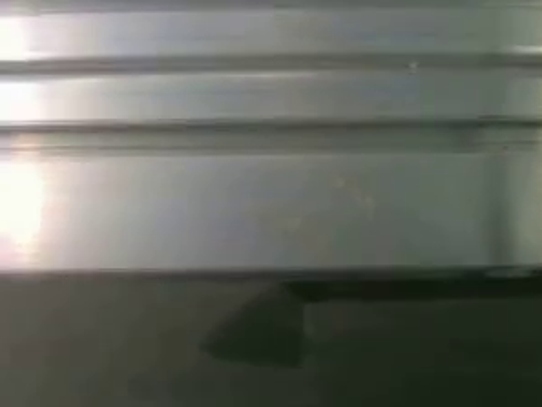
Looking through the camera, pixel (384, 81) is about 20 cm away.
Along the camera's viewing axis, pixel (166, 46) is 21 cm out.
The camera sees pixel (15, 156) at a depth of 21 cm.
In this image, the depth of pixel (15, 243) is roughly 21 cm.
